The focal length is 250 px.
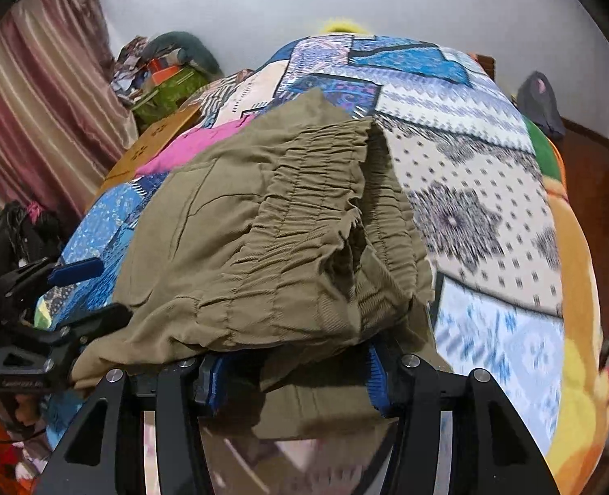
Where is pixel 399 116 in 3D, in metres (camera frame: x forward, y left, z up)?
(0.274, -0.123, 0.167)

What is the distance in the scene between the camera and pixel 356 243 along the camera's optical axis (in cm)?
9.4

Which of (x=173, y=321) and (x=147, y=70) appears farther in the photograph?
(x=147, y=70)

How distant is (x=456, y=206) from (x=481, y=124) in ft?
0.507

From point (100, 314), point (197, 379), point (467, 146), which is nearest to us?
point (197, 379)

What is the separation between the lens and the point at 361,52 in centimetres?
48.4

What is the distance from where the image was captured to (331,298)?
0.080 meters

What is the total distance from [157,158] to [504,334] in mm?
597

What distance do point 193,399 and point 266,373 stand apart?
53 millimetres

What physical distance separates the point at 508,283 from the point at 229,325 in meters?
0.197

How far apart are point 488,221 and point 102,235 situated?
525 millimetres

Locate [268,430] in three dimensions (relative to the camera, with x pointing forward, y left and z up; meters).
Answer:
(0.105, 0.018, -0.096)

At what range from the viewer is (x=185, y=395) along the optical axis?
58 mm

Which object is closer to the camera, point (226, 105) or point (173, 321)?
point (173, 321)

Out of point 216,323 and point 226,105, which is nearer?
point 216,323

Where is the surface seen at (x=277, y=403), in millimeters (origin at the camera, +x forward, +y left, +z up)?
(111, 13, -80)

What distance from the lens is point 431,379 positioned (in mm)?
65

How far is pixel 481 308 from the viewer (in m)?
0.140

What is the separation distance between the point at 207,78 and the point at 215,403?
2.035m

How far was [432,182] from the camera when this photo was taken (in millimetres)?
227

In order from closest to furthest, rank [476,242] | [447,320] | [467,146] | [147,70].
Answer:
[447,320] < [476,242] < [467,146] < [147,70]

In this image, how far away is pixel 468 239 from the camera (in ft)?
0.593

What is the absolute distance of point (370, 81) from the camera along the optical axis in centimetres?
30.2
